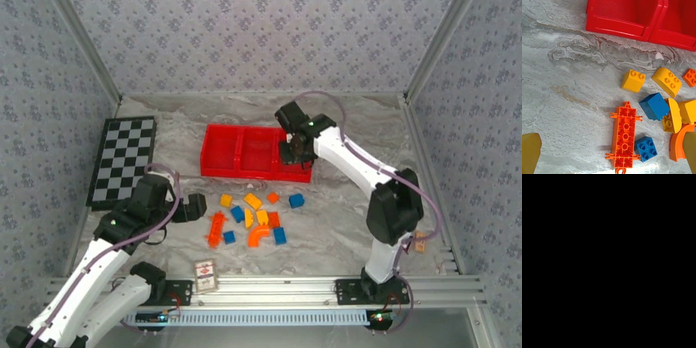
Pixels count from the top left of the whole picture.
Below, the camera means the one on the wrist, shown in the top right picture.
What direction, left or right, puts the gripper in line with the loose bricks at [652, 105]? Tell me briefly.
Looks like right.
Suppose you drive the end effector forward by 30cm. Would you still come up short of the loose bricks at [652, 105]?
Nope.
